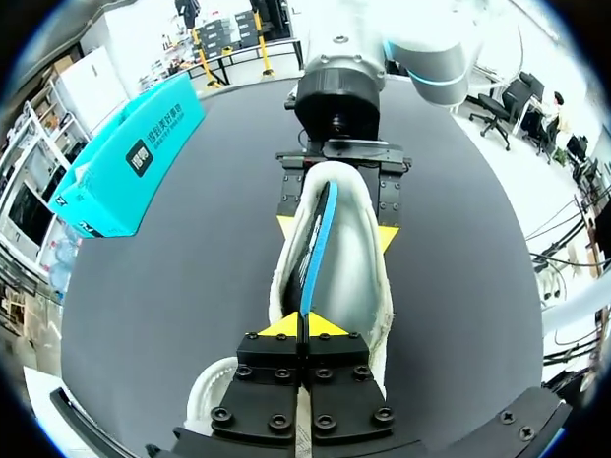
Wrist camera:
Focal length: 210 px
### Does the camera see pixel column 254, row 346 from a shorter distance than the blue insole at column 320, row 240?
yes

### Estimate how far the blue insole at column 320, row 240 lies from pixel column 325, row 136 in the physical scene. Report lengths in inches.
~4.7 in

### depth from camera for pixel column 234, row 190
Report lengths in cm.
~30.4 cm

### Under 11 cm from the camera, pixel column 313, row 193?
no

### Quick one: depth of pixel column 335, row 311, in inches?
~5.1 in

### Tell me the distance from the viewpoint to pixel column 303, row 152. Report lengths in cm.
~20.7 cm

